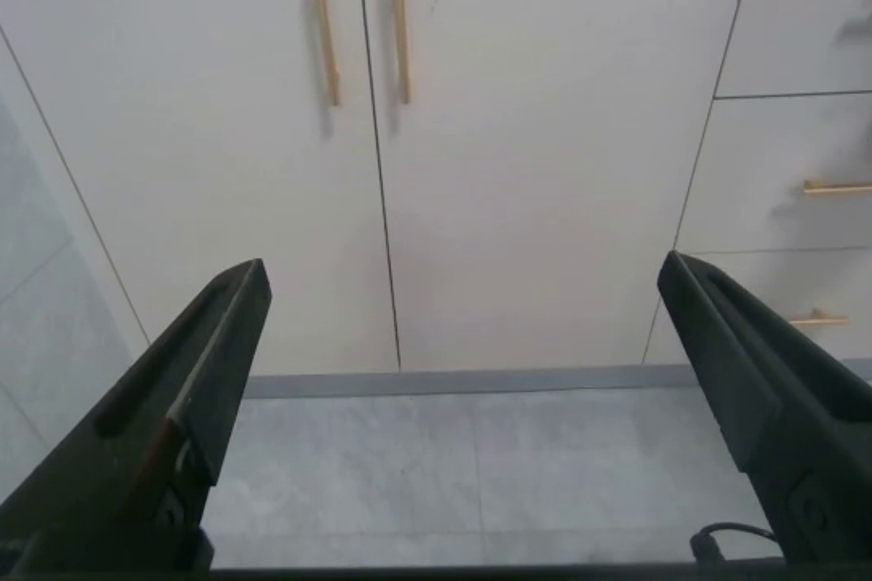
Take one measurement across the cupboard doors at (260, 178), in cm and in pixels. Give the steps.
Actual size ≈ 38.1 cm
Edge pixels: (84, 197), (376, 166)
Apparent size = √((376 − 84)² + (197 − 166)²) = 294 px
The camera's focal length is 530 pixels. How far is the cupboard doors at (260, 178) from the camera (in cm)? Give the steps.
Distance = focal length × actual size ÷ apparent size = 530 × 38.1 ÷ 294 = 68.7 cm
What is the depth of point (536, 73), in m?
0.602
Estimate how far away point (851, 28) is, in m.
0.583
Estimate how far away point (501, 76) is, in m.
0.602
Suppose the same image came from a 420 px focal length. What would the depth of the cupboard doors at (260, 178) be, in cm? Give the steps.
Distance = focal length × actual size ÷ apparent size = 420 × 38.1 ÷ 294 = 54.4 cm
